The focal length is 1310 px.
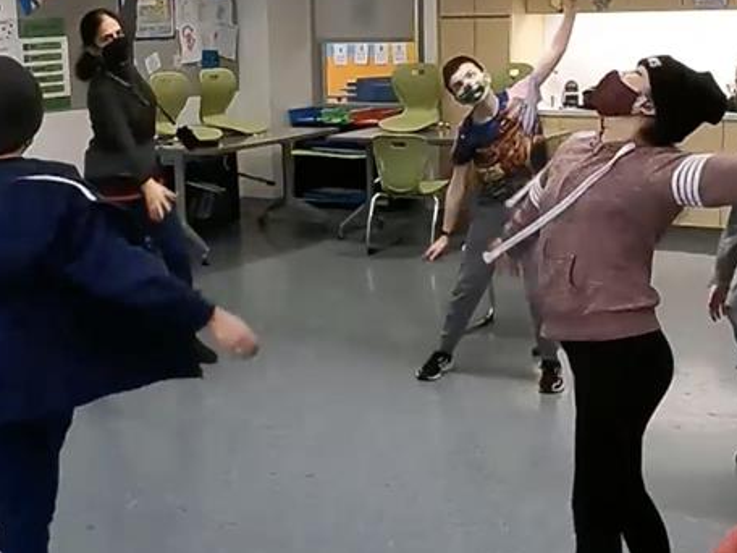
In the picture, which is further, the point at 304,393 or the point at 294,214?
the point at 294,214

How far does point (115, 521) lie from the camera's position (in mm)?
3884

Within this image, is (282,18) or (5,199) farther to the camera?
(282,18)

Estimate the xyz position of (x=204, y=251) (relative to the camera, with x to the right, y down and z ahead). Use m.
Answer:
(-0.82, -0.13, 6.55)

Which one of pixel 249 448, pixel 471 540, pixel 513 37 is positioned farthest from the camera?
pixel 513 37

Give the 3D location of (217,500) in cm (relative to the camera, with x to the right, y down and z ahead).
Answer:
(-47, 69, 404)

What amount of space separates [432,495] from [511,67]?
5.18 m

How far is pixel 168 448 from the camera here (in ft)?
14.9

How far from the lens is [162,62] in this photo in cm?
909

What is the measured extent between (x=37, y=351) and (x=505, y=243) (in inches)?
39.3

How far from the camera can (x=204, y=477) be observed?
13.9 feet

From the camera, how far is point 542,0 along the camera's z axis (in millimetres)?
8975

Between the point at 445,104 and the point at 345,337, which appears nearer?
the point at 345,337

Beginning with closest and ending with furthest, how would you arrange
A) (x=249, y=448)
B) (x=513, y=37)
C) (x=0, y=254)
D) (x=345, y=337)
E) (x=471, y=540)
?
(x=0, y=254) < (x=471, y=540) < (x=249, y=448) < (x=345, y=337) < (x=513, y=37)

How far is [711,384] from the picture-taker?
5179 millimetres

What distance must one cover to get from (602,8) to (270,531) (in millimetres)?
5850

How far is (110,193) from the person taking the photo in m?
5.33

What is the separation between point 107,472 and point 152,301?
2034mm

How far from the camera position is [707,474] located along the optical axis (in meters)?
4.18

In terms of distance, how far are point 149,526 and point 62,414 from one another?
4.25 feet

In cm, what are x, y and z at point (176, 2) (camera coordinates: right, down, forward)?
(-134, -191, 916)

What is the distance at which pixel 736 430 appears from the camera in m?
4.59

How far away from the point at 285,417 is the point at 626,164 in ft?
8.26
